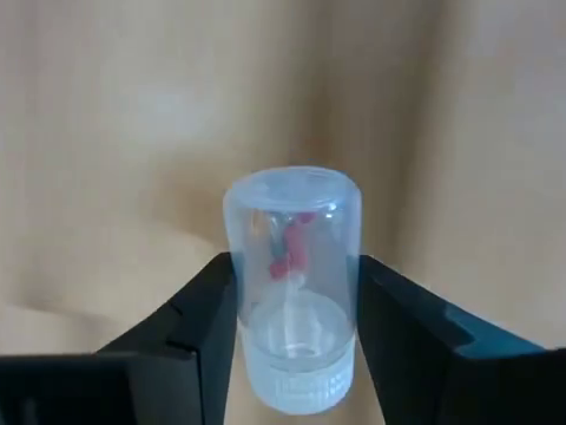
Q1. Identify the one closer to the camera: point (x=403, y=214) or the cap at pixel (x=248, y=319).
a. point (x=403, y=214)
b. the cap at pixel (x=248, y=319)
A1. b

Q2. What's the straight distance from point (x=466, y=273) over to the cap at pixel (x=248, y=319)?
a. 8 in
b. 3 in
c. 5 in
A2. c

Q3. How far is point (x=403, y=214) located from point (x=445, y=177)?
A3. 1 in

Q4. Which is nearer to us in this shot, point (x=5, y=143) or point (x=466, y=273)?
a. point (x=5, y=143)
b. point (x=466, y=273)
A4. a

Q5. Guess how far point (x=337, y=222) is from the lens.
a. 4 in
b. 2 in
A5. a

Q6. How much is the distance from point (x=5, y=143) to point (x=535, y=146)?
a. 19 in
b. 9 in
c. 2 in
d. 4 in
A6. b

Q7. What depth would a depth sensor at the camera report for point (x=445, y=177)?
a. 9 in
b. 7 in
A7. b

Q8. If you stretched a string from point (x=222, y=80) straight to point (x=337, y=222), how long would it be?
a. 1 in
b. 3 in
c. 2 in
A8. b

